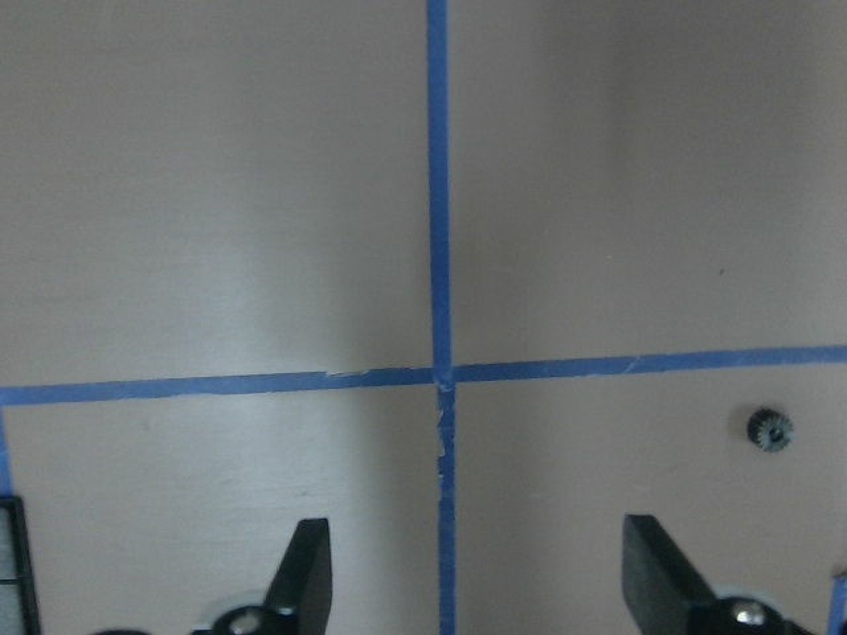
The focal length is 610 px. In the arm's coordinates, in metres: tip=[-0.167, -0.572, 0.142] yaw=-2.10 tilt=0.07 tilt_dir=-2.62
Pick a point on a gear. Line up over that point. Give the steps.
Gear: pixel (769, 429)
Where the gripper would land: (435, 387)
Offset right in the image: about 0.176 m
Offset up in the image: about -0.027 m
Image right, in the arm's axes = (cos(yaw), sin(yaw)) = (cos(-2.10), sin(-2.10)) = (-0.505, -0.863)
Image up, in the arm's axes = (-sin(yaw), cos(yaw)) = (0.863, -0.505)
Move = offset right * image right + offset up * image up = 0.176 * (-0.505, -0.863) + (-0.027) * (0.863, -0.505) = (-0.112, -0.138) m
New position = tip + move = (-0.167, -0.572) + (-0.112, -0.138) = (-0.279, -0.710) m
Length of the move = sqrt((-0.112)^2 + (-0.138)^2) = 0.178 m
Lined up before the move (within 0.02 m)? 0.178 >= 0.02, so no
